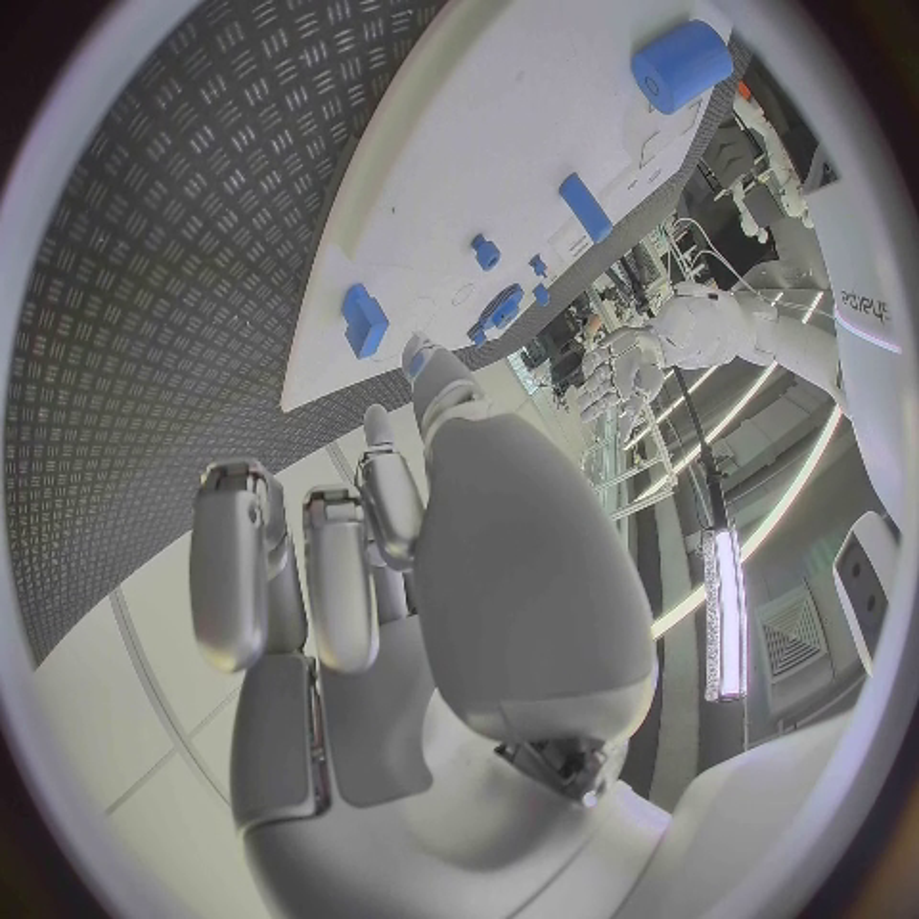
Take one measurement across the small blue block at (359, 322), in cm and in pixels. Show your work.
Actual span ≈ 1.9 cm
Endpoints: (347, 329), (381, 310)
Apparent span = √((381 - 347)² + (329 - 310)²) = 39 px
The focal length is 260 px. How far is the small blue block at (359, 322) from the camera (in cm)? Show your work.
Depth = focal length × actual span / apparent span = 260 × 1.9 / 39 = 12.7 cm
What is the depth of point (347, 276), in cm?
11.0
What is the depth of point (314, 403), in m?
0.20
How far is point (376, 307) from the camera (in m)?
0.12
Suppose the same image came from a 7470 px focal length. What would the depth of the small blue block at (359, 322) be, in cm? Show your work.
Depth = focal length × actual span / apparent span = 7470 × 1.9 / 39 = 363.9 cm
